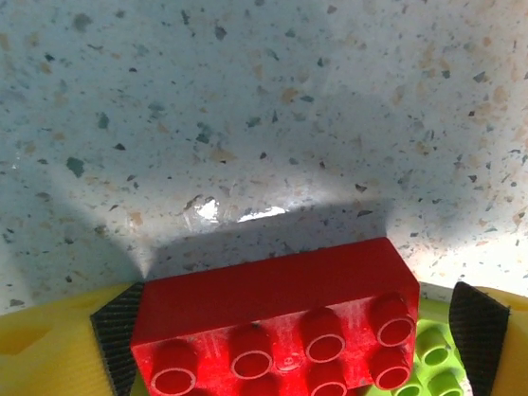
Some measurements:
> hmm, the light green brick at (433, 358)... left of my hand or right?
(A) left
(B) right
B
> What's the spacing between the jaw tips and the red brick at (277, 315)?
0.6 in
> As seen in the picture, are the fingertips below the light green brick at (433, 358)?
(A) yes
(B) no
B
